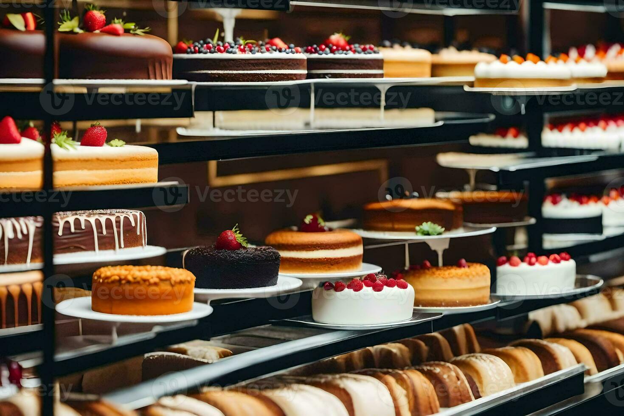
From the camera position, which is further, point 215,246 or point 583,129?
point 583,129

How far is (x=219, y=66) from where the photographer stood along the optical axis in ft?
16.8

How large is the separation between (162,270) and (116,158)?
0.45 m

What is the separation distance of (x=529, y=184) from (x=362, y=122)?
2.27 m

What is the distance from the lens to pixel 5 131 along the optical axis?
13.7 feet

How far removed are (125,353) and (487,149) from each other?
416cm

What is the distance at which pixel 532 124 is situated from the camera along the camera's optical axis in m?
8.27

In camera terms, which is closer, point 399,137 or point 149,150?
point 149,150

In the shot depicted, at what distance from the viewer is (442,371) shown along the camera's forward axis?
20.8 ft

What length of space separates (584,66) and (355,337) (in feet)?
8.90

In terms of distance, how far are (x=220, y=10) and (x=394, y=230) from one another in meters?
1.26

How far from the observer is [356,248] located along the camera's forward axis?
6.09 meters

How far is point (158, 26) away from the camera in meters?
5.74

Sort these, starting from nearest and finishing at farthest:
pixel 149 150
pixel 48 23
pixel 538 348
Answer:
pixel 48 23
pixel 149 150
pixel 538 348

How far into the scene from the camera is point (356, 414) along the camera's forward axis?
563 centimetres

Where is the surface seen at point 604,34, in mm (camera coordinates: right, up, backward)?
(1798, 1067, -9679)

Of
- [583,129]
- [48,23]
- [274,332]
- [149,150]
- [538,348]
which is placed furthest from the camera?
[583,129]

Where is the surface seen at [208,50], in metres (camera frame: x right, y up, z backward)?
(-0.34, 0.52, -5.16)

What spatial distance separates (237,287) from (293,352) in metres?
0.30

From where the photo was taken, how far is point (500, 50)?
326 inches

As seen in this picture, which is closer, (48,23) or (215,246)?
(48,23)

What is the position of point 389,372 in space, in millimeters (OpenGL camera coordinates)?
(301, -642, -6143)

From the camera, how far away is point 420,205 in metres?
6.61
